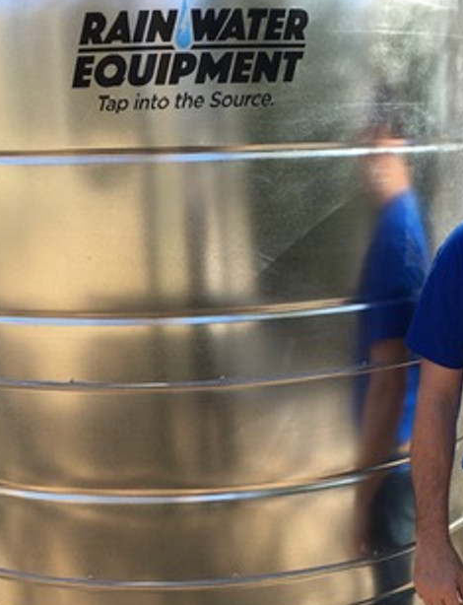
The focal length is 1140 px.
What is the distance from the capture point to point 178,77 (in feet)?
8.89

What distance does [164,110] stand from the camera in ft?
8.94

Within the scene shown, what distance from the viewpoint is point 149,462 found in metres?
2.85

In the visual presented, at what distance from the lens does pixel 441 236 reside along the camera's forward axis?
3136 mm

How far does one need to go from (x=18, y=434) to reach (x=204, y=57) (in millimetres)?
1059

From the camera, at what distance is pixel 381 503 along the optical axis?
3054mm

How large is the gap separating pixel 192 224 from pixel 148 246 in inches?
4.7

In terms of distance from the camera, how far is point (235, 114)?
9.03 feet

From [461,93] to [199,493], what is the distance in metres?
1.31

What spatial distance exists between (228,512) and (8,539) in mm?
620

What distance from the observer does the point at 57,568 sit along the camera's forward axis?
2.98 metres

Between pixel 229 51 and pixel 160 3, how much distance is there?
0.19m

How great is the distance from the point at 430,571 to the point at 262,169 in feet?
3.69

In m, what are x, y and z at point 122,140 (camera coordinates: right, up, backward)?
(-0.25, 0.38, -2.75)

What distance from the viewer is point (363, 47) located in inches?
113

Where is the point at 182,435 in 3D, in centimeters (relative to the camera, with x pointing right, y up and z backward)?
(-12, -33, -283)

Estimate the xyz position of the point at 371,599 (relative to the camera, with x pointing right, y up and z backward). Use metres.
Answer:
(0.39, -0.82, -3.07)

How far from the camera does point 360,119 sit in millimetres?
2880
